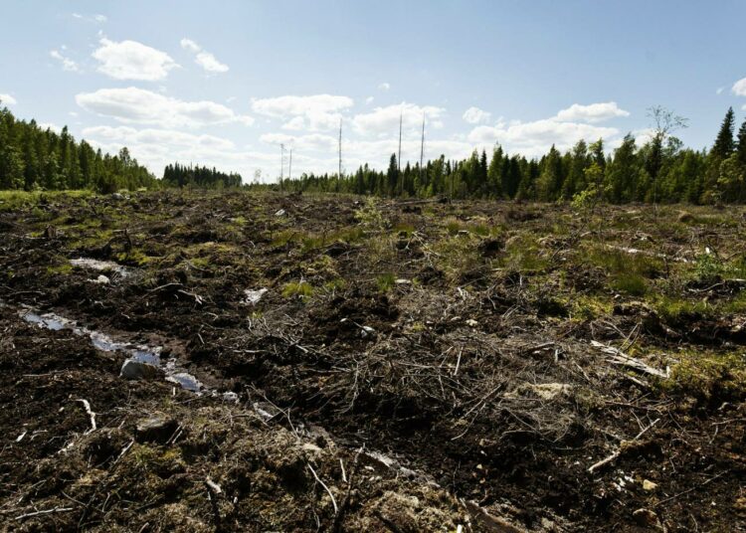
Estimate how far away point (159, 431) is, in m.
3.371
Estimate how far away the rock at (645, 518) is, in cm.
299.8
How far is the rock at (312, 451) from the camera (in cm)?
347.5
